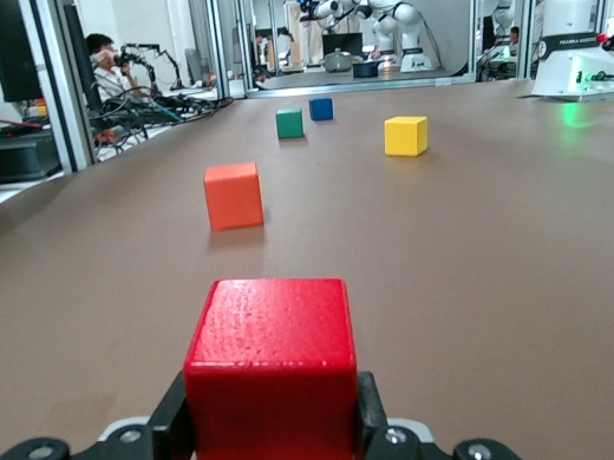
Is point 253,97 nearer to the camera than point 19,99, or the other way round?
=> point 19,99
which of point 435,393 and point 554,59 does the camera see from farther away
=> point 554,59
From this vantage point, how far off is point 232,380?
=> 4.9 in
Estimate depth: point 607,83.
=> 42.4 in
